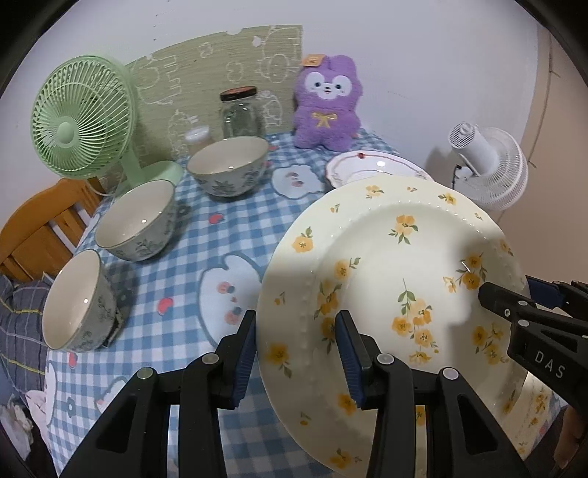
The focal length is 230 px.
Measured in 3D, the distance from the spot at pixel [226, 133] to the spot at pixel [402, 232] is 367 millimetres.
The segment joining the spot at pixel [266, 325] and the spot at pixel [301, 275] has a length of 32 millimetres.
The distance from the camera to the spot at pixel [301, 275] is 118 millimetres.
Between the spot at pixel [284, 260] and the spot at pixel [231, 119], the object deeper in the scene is the spot at pixel [231, 119].
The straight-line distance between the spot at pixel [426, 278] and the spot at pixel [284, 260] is 101 millimetres.
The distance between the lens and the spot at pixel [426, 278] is 140 millimetres.
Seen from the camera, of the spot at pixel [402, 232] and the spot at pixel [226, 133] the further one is the spot at pixel [226, 133].
